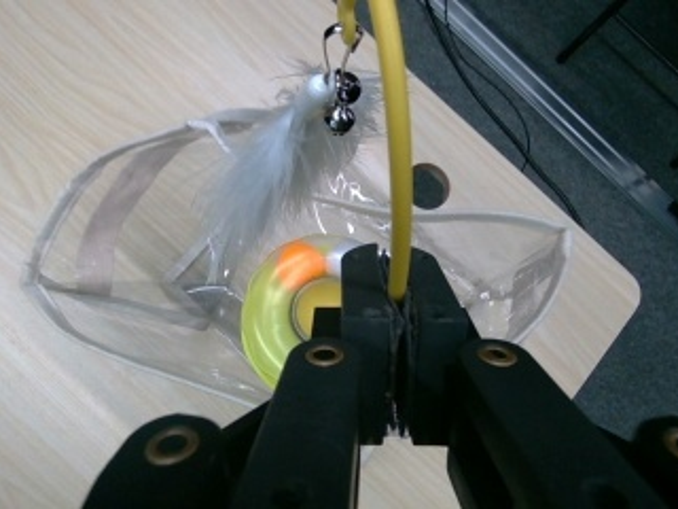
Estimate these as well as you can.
[INFO] Euclidean distance the point at [136, 244] to the point at [234, 319] (mm): 114
[INFO] true distance the point at [3, 467] to the point at [462, 185] (mm): 491
[INFO] the point at [530, 124] depth (mm): 1233
